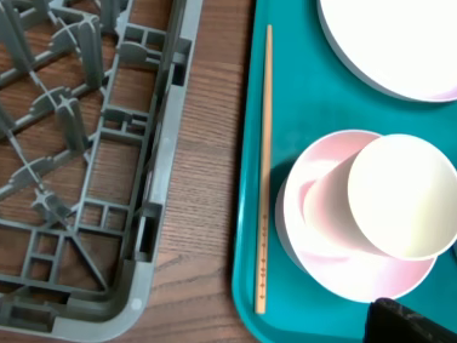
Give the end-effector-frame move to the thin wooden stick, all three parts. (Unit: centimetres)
7.6 cm to the right, then 1.9 cm up, then 27.6 cm forward.
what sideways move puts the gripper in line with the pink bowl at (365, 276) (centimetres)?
13.2 cm to the right.
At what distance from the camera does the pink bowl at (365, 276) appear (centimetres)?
Roughly 27.7 cm.
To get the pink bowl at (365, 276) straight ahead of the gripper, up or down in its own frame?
Down.
